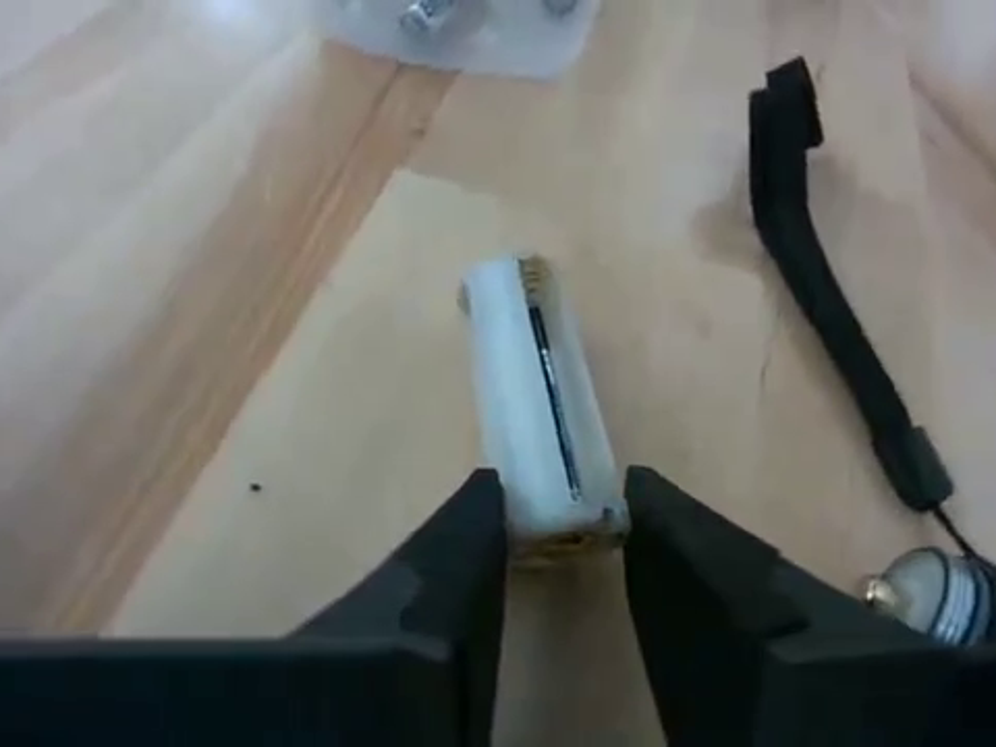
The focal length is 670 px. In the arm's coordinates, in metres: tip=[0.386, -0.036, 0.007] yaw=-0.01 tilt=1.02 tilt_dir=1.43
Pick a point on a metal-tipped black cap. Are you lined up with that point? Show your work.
Metal-tipped black cap: pixel (945, 598)
Going straight down, the gripper lands at: (564, 499)
Gap right in the image ≈ 0.053 m
Gap up in the image ≈ -0.018 m
Image right, in the arm's axes = (cos(yaw), sin(yaw)) = (cos(-0.01), sin(-0.01)) = (1.000, -0.010)
Image up, in the arm's axes = (-sin(yaw), cos(yaw)) = (0.010, 1.000)
Move = gap right × image right + gap up × image up = 0.053 × (1.000, -0.010) + (-0.018) × (0.010, 1.000) = (0.053, -0.019) m
New position = tip + move = (0.386, -0.036) + (0.053, -0.019) = (0.439, -0.055) m
Length of the move = √(0.053² + (-0.019)²) = 0.056 m
Lined up (within 0.02 m)? 0.056 ≥ 0.02, so no
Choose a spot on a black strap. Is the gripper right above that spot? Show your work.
Black strap: pixel (828, 291)
Going straight down, the gripper lands at: (564, 499)
Gap right in the image ≈ 0.065 m
Gap up in the image ≈ 0.057 m
Image right, in the arm's axes = (cos(yaw), sin(yaw)) = (cos(-0.01), sin(-0.01)) = (1.000, -0.010)
Image up, in the arm's axes = (-sin(yaw), cos(yaw)) = (0.010, 1.000)
Move = gap right × image right + gap up × image up = 0.065 × (1.000, -0.010) + 0.057 × (0.010, 1.000) = (0.066, 0.056) m
New position = tip + move = (0.386, -0.036) + (0.066, 0.056) = (0.452, 0.020) m
Length of the move = √(0.066² + 0.056²) = 0.087 m
Lined up (within 0.02 m)? 0.087 ≥ 0.02, so no
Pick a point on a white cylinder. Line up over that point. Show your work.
White cylinder: pixel (534, 395)
Going straight down, the gripper lands at: (564, 499)
Gap right in the image ≈ -0.007 m
Gap up in the image ≈ 0.012 m
Image right, in the arm's axes = (cos(yaw), sin(yaw)) = (cos(-0.01), sin(-0.01)) = (1.000, -0.010)
Image up, in the arm's axes = (-sin(yaw), cos(yaw)) = (0.010, 1.000)
Move = gap right × image right + gap up × image up = -0.007 × (1.000, -0.010) + 0.012 × (0.010, 1.000) = (-0.007, 0.012) m
New position = tip + move = (0.386, -0.036) + (-0.007, 0.012) = (0.379, -0.024) m
Length of the move = √((-0.007)² + 0.012²) = 0.014 m
Lined up before the move (within 0.02 m)? 0.014 < 0.02, so yes
